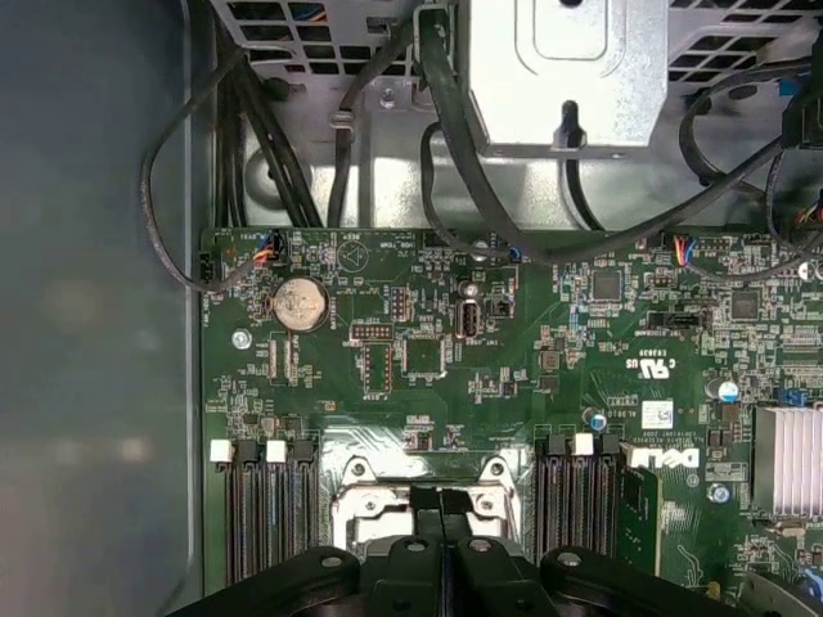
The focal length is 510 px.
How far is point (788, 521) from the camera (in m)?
0.21
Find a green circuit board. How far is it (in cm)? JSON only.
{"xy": [444, 359], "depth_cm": 20.8}
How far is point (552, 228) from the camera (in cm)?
22.0
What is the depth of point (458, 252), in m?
0.21
